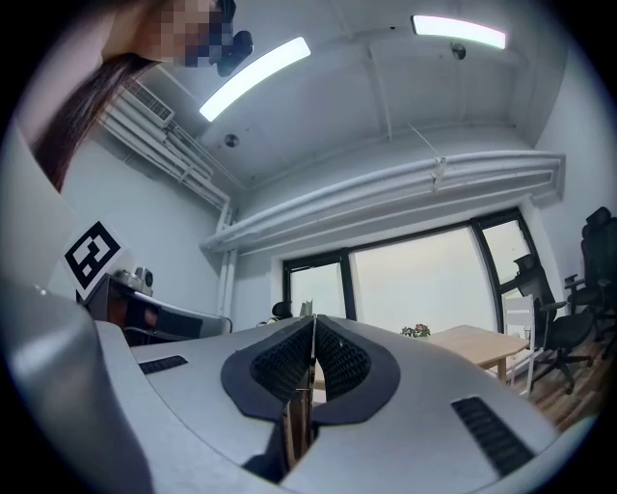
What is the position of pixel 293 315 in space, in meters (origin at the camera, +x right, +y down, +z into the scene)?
(-0.264, 0.948, 1.859)

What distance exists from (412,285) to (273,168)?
265.9cm

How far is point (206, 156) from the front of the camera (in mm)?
1727

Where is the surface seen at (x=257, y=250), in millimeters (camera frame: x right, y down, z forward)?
(-831, 75, 2112)

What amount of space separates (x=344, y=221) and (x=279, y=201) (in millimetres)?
1064

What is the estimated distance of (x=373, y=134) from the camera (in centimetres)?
175.1

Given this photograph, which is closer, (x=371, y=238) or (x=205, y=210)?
(x=371, y=238)

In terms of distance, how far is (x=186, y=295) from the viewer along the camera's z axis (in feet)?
5.260

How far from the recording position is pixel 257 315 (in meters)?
1.712

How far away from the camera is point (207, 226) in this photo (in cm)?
216.4

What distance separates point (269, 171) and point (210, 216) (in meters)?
1.316

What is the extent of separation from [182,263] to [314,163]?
2477 mm

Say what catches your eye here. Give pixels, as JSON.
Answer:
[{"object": "wooden handle", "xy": [295, 424]}]

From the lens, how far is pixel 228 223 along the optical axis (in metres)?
2.251

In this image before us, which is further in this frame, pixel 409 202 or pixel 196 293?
pixel 196 293

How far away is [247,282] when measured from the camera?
78.36 inches

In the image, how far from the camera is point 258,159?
2104 mm
